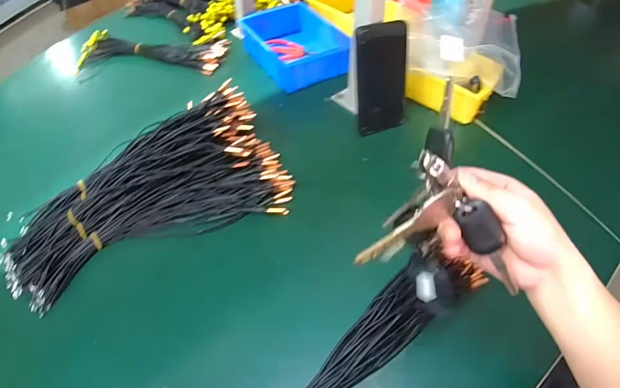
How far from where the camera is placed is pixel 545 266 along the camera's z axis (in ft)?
0.815

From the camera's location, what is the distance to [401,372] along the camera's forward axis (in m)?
0.359

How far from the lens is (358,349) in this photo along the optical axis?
1.158 ft

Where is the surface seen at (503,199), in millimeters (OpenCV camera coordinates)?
(134, 2, 253)

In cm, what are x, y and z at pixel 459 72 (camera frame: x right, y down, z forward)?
(23.2, -20.0, 58.3)

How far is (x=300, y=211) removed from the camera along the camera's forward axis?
49.1 centimetres

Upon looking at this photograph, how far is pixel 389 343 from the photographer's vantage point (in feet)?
1.200

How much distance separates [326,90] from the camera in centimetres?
63.8

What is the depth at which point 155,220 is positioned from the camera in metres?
0.488

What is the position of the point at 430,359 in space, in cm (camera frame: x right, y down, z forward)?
(12.1, 16.8, 36.5)

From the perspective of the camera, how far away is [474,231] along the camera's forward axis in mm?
262

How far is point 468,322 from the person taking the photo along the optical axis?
386mm
